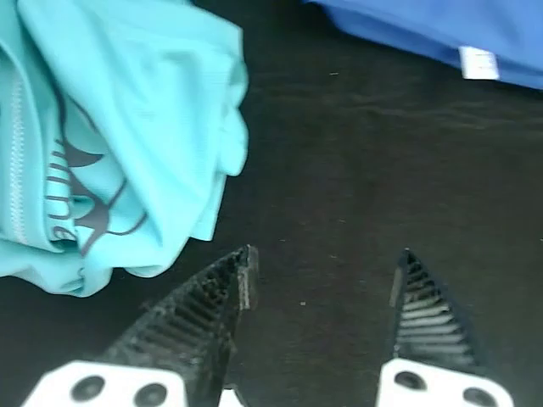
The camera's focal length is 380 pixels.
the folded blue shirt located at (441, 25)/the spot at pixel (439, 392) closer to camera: spot at pixel (439, 392)
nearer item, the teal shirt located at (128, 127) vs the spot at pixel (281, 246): teal shirt located at (128, 127)
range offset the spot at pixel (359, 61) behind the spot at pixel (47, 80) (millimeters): 53
